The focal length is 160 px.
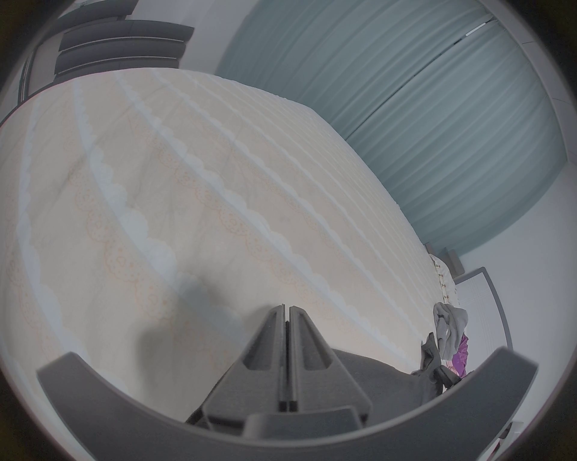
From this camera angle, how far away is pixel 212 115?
0.186 m

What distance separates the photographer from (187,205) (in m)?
0.106

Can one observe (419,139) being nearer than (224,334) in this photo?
No

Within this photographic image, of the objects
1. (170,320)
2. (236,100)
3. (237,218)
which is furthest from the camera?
(236,100)

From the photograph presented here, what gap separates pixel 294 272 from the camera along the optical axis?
138mm

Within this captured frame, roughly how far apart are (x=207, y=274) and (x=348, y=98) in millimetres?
1456

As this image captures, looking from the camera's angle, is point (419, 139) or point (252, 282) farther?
point (419, 139)

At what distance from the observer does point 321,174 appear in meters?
0.288

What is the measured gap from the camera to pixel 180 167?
117mm

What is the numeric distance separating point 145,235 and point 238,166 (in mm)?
118

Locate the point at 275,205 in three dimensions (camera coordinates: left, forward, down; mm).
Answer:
(13, 165, -28)

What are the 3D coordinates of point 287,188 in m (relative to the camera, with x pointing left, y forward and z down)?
(0.001, 0.194, -0.054)

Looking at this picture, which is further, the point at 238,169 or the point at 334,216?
the point at 334,216

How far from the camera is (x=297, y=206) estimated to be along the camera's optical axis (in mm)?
188

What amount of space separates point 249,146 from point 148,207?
0.153 m

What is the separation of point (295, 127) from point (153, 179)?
1.298 ft

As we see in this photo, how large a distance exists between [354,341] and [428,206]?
156.8 centimetres

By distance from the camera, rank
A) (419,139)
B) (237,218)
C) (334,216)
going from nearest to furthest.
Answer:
(237,218), (334,216), (419,139)

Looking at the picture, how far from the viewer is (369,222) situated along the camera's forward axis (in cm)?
32.3

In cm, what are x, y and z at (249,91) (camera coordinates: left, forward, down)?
(11.1, 35.3, -40.8)

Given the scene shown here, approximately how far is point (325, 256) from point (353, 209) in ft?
0.552

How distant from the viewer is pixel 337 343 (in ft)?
0.412

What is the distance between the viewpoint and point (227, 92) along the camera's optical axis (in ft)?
0.865
